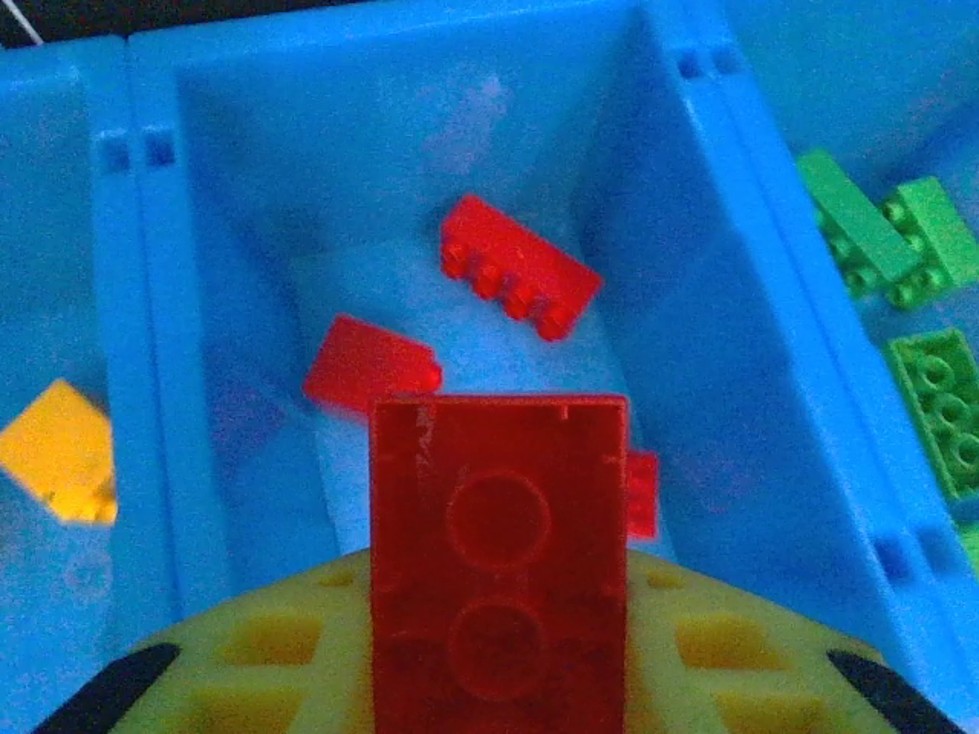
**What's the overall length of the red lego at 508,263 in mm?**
about 62 millimeters

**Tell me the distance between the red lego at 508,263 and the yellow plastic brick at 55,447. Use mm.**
about 169 millimeters

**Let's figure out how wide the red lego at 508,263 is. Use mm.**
about 32 millimeters

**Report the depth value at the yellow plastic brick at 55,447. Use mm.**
about 198 millimeters

